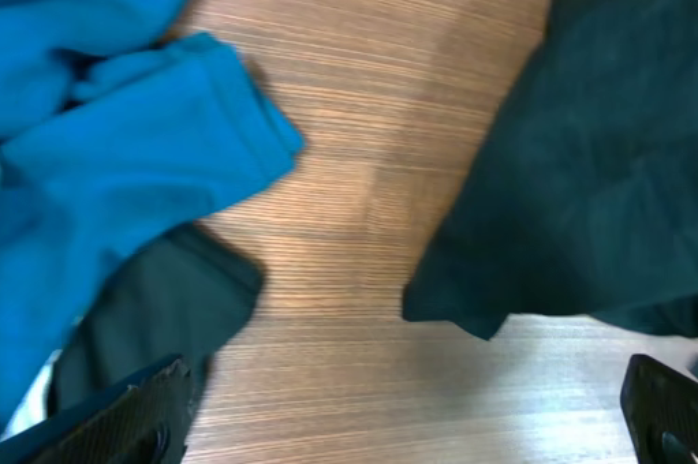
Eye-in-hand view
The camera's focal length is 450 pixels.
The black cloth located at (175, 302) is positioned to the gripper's left.
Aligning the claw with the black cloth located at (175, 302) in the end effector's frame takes 12.8 cm to the left and 7.3 cm down.
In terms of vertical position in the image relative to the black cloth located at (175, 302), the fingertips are further down.
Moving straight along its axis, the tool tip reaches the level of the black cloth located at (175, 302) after 12.4 cm.
